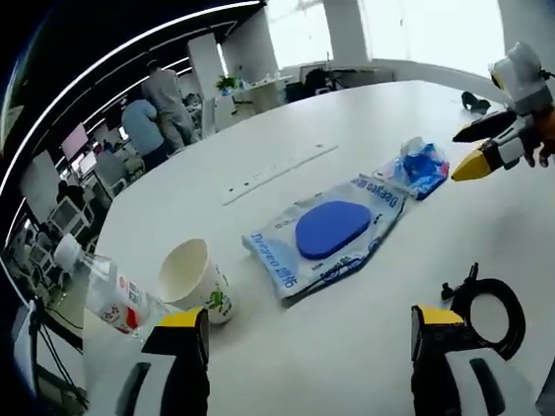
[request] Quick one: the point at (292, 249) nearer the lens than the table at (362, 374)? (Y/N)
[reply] N
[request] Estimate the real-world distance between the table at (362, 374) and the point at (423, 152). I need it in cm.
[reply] 36.5 centimeters
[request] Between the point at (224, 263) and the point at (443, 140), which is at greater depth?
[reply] the point at (443, 140)
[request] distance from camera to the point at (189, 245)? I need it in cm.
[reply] 20.9 centimeters
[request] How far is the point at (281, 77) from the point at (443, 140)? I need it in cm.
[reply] 319.7 centimeters
